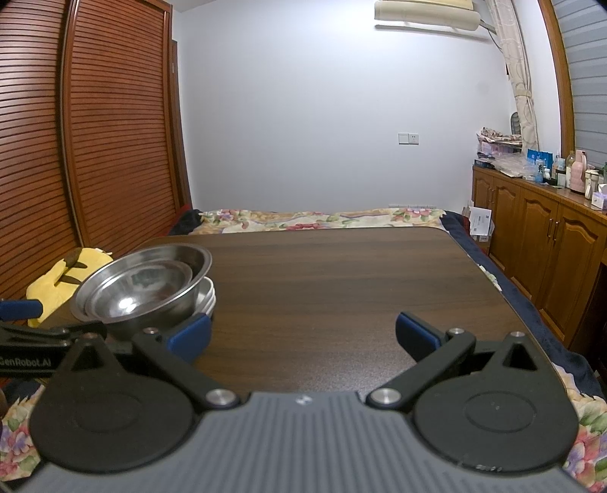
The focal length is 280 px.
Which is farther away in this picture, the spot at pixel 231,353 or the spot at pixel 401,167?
The spot at pixel 401,167

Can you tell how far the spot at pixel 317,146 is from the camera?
Around 208 centimeters

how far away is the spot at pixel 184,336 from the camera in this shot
Around 10 centimeters

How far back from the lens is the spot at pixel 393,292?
Around 32 centimeters

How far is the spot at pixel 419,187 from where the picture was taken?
Around 209 centimeters

